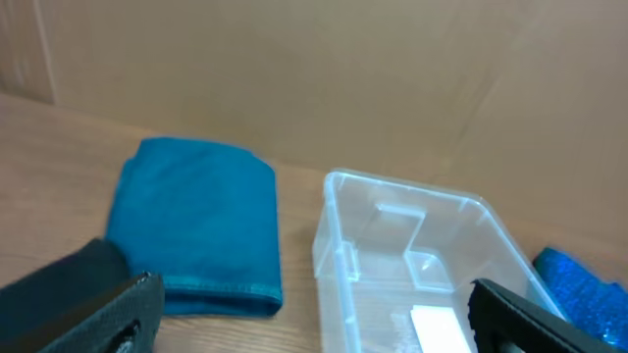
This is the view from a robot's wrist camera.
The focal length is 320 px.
Is the gap between the fingertips and the black cloth located at x=90, y=271 smaller than 6 inches? no
